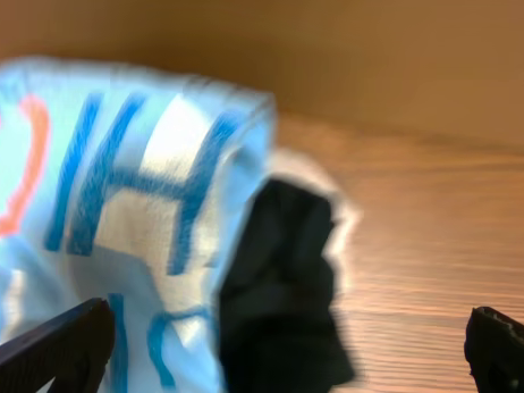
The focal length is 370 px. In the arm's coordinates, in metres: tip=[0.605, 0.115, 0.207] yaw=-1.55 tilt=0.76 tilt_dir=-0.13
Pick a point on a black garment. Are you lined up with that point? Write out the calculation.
Black garment: pixel (282, 351)
Spot straight below the gripper: (263, 310)
Gap right in the image ≈ 0.011 m
Gap up in the image ≈ -0.019 m
Image right, in the arm's axes = (cos(yaw), sin(yaw)) = (cos(-1.55), sin(-1.55)) = (0.021, -1.000)
Image up, in the arm's axes = (-sin(yaw), cos(yaw)) = (1.000, 0.021)
Move = gap right × image right + gap up × image up = 0.011 × (0.021, -1.000) + (-0.019) × (1.000, 0.021) = (-0.019, -0.011) m
New position = tip + move = (0.605, 0.115) + (-0.019, -0.011) = (0.586, 0.104) m
Length of the move = √((-0.019)² + (-0.011)²) = 0.022 m
Lined up (within 0.02 m)? 0.022 ≥ 0.02, so no
